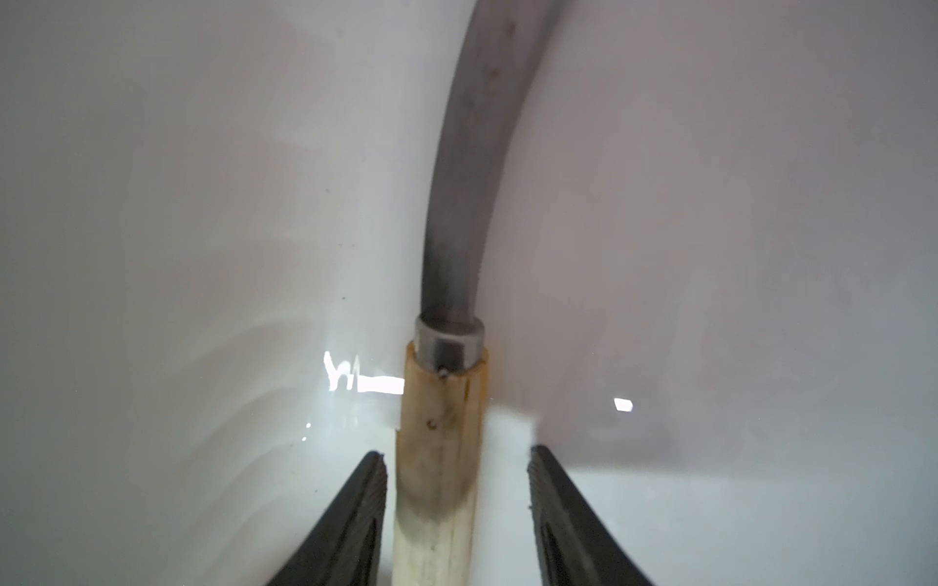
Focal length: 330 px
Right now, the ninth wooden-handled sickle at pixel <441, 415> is 3 centimeters from the gripper tips.
